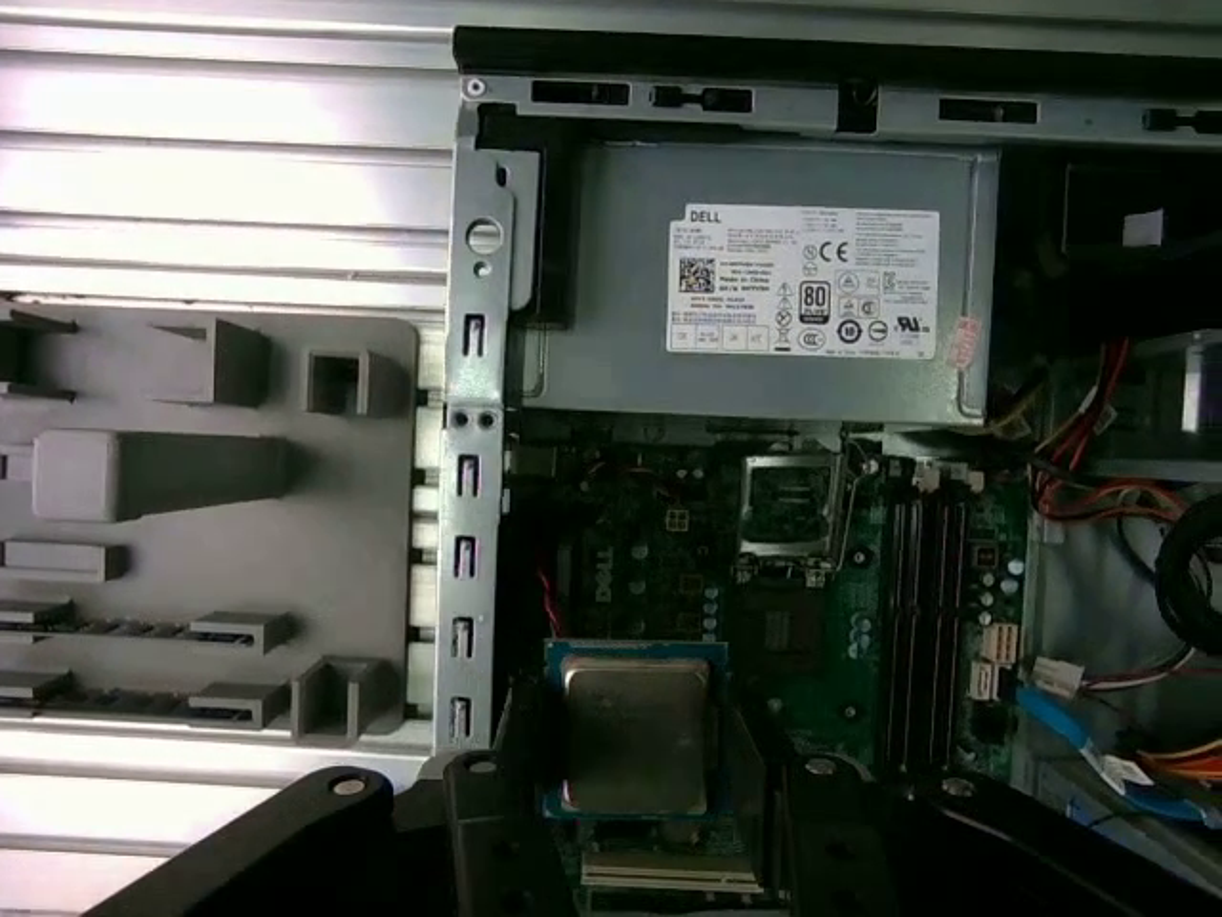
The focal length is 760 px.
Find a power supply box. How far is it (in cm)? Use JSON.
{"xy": [764, 287], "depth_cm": 21.7}
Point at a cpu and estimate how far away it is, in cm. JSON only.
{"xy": [634, 730], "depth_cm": 15.3}
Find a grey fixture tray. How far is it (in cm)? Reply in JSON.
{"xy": [193, 537], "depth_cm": 37.5}
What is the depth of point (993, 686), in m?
0.355
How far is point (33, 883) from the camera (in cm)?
38.7
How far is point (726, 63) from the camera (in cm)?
20.4
